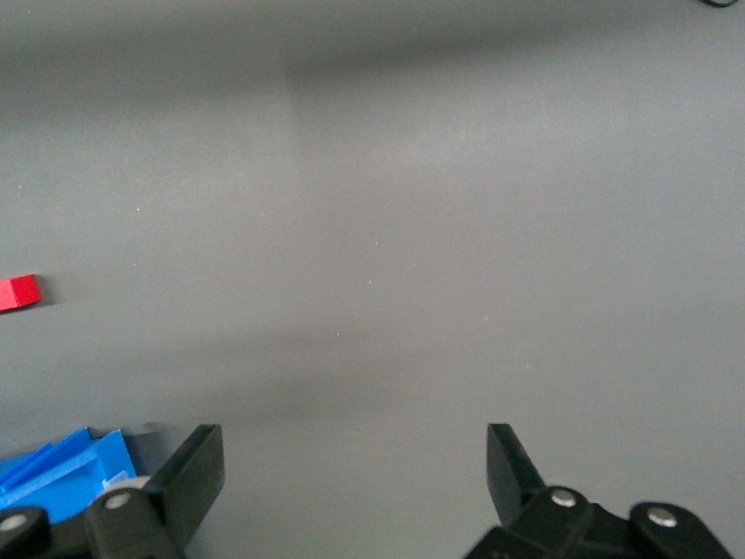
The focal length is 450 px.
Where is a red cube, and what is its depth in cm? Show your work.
Location: (19, 291)
Edge pixels: (16, 277), (21, 307)
Size in the image = √((21 − 16)² + (307 − 277)²) = 30 px
Real size ≈ 3.8 cm
Distance from the camera = focal length × real size / size in the image = 450 × 3.8 / 30 = 57.0 cm
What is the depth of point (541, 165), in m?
0.538
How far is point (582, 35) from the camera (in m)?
0.509
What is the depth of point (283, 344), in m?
0.586
